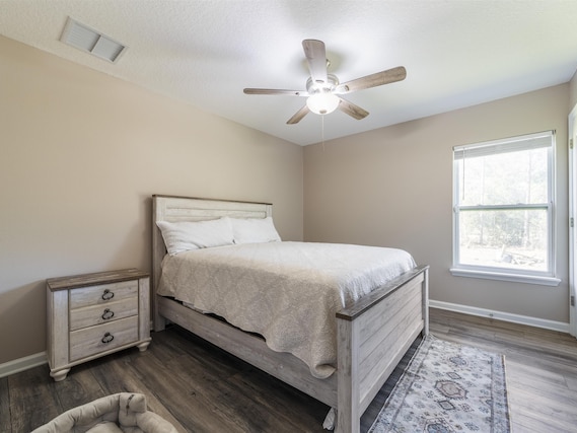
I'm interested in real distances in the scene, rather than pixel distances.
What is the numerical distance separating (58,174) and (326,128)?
3.12m

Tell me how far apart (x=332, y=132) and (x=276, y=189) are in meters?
1.28

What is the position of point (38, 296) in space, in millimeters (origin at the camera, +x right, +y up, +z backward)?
(-1989, -639, -2102)

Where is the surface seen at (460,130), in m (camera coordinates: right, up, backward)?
(2.15, 1.07, -3.02)

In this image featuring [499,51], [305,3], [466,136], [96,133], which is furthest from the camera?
[466,136]

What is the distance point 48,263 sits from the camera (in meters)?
2.15

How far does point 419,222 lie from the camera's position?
10.9ft

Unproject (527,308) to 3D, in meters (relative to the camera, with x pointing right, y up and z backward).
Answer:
(2.59, -1.00, -2.58)

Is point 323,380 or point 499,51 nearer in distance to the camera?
point 323,380

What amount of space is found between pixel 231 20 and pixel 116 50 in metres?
1.08

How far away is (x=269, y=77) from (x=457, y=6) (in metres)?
1.53

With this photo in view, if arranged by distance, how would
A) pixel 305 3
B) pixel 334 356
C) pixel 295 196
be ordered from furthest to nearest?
pixel 295 196
pixel 305 3
pixel 334 356

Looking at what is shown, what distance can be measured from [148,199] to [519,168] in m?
4.12

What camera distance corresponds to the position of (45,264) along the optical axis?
2136 millimetres

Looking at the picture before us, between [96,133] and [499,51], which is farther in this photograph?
[96,133]

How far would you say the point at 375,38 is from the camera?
6.08 feet

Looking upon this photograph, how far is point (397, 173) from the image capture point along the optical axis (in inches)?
138

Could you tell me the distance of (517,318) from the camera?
8.65 ft

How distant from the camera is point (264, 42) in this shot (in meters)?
1.93

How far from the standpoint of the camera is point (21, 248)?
2039mm

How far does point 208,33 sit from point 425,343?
3.16 m

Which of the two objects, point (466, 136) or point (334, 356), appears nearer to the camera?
point (334, 356)

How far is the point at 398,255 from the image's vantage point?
2.19m
